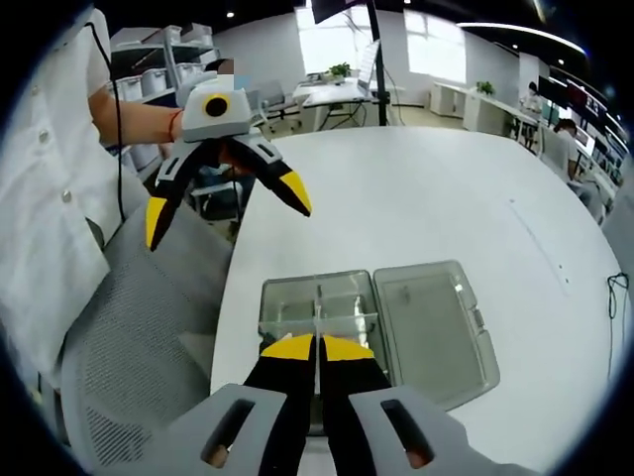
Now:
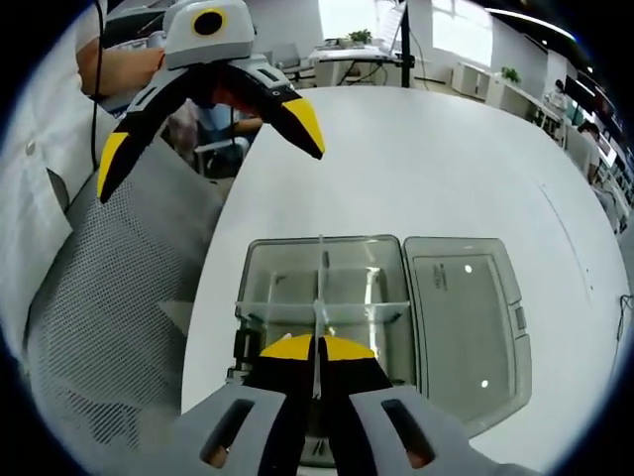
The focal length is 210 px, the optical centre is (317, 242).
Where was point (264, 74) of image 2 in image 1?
[263, 150]
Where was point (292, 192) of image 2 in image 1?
[289, 239]
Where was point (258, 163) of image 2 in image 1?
[258, 215]
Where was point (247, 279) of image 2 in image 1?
[263, 308]
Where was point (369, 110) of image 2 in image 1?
[350, 156]
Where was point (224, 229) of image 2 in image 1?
[235, 271]
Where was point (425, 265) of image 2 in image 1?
[392, 288]
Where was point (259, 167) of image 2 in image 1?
[258, 217]
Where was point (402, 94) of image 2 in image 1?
[380, 133]
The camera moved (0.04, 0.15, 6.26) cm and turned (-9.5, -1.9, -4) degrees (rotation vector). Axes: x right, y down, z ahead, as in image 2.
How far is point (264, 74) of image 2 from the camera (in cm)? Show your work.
Match in image 1: (263, 150)
Lens distortion: too large to triangulate
Estimated depth ~ 12.7 cm
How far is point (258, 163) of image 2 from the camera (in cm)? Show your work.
Match in image 1: (258, 215)
Lens distortion: too large to triangulate
Estimated depth ~ 30.8 cm
